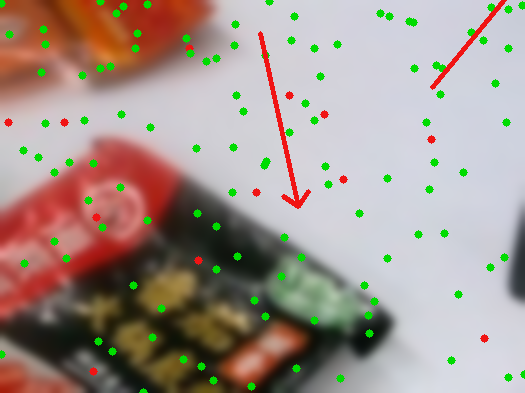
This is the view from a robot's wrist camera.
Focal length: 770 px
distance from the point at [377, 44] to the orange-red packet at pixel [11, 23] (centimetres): 22.1
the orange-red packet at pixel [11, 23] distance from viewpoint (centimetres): 44.8
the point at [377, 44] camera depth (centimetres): 47.1
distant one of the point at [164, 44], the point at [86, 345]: point at [164, 44]
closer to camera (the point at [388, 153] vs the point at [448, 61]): point at [388, 153]
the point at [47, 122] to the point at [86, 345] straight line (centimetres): 17.6
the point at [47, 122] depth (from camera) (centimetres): 41.2
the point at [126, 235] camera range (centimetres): 30.8
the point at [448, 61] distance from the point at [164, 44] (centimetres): 16.3
